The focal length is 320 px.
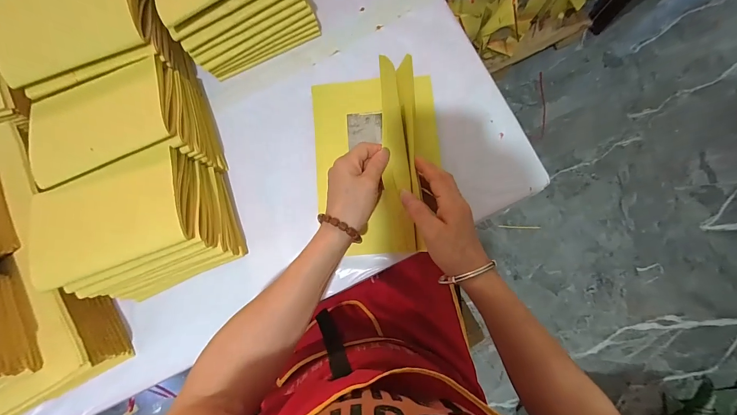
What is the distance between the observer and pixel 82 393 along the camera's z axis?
44.0 cm

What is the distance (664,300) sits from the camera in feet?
4.058

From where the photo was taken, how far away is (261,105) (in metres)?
0.454

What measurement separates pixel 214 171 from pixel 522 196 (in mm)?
408

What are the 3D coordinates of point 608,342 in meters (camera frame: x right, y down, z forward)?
(0.925, 0.523, 1.237)

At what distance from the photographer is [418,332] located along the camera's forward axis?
47.5 cm

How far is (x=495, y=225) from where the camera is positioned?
126.4 centimetres

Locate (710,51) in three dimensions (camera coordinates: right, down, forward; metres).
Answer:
(1.398, -0.636, 1.311)

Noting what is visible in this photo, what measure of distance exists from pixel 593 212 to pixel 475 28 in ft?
2.823

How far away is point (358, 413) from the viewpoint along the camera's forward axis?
0.653 feet

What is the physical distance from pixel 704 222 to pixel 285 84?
162.3 centimetres

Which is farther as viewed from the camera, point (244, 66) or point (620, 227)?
point (620, 227)

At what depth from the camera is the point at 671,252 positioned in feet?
4.042

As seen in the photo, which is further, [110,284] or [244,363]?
[110,284]

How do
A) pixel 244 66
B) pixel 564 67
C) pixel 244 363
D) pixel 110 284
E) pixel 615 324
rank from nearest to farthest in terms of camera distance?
pixel 244 363 < pixel 110 284 < pixel 244 66 < pixel 615 324 < pixel 564 67

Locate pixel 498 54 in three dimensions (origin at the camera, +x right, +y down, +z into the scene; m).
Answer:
(0.495, -0.582, 1.226)

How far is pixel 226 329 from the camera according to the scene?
29.6 centimetres

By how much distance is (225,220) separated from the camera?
0.406 m

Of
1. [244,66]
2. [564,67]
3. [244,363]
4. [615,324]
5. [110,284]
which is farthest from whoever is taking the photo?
[564,67]

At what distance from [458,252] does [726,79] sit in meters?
1.816

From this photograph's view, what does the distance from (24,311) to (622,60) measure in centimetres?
186.1

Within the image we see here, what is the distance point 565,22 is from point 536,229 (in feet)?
2.681

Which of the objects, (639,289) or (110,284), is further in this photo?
(639,289)
